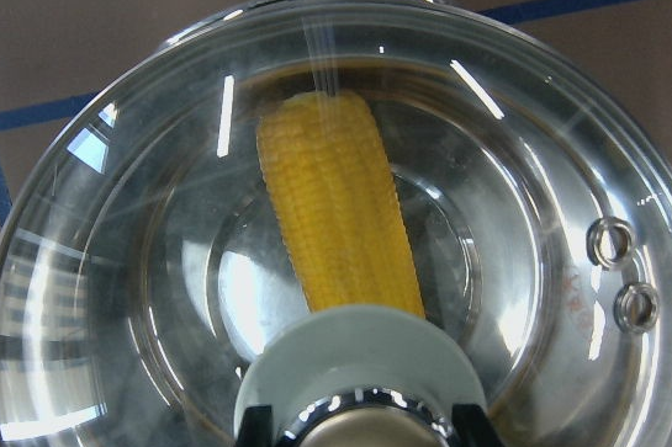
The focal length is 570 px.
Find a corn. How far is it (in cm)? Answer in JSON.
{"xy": [328, 176], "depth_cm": 22.1}
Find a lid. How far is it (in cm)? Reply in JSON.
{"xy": [141, 286], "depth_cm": 24.0}
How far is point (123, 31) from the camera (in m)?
0.301
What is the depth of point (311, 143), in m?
0.219
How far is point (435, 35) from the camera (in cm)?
18.6
